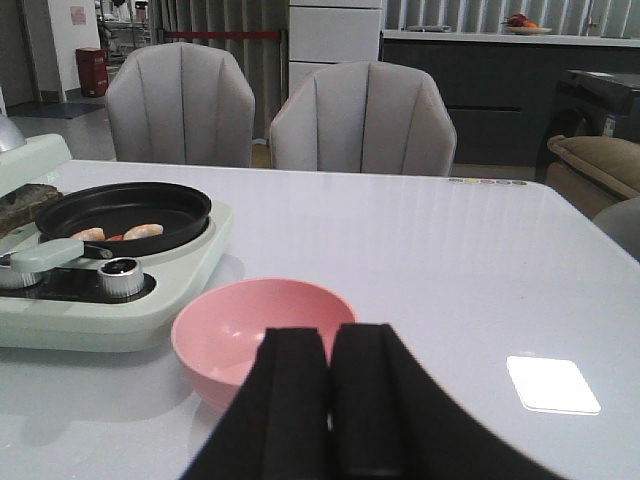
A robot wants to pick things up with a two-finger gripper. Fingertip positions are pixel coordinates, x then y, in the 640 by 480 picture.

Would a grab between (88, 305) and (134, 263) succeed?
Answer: Yes

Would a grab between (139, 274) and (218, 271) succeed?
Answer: No

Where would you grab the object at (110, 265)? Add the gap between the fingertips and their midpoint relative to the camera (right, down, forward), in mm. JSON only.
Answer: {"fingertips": [[84, 289], [157, 277]], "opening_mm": 53, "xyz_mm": [-154, 43, 390]}

